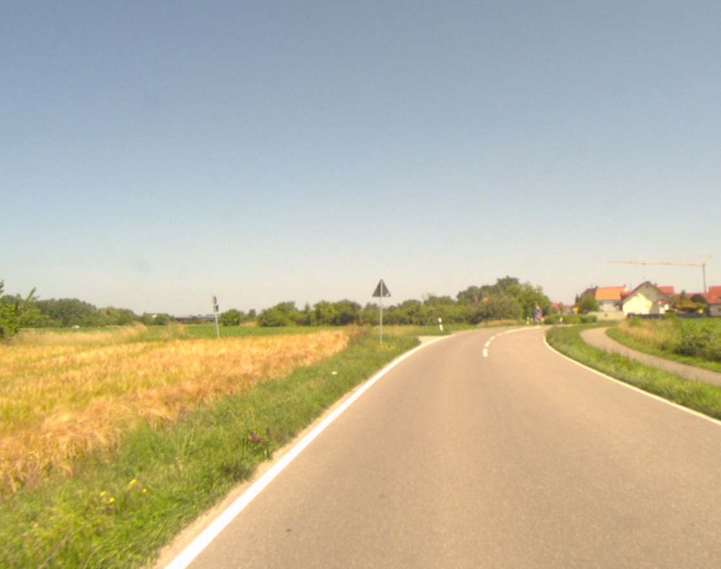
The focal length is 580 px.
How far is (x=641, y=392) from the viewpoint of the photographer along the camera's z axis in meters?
11.6

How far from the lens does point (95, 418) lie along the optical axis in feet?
27.1

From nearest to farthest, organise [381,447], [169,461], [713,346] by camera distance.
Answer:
[169,461]
[381,447]
[713,346]

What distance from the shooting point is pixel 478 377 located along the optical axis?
560 inches

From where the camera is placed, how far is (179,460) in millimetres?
6101

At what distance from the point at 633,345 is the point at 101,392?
2371cm

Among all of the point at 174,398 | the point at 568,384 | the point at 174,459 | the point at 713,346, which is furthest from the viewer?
the point at 713,346

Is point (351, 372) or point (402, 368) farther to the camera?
point (402, 368)

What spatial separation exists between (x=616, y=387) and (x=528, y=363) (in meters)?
5.81

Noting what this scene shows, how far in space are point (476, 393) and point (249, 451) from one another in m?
6.56

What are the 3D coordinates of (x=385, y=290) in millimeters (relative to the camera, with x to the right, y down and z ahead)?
(1226, 304, 24416)

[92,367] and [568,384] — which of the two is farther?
[92,367]

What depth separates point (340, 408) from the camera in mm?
10249

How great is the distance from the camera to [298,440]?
759 cm

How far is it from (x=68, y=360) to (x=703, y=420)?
16111mm

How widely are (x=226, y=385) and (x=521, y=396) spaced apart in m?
5.61

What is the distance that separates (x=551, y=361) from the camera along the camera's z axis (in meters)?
19.2

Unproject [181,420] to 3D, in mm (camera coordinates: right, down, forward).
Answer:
(-2472, 1949, 8566)

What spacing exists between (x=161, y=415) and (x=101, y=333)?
79.2 feet

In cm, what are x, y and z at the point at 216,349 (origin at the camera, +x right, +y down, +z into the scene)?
(-464, 224, 2025)

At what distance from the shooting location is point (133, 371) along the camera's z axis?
16.0m

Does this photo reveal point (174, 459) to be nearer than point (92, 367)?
Yes

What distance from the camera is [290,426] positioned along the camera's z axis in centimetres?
781
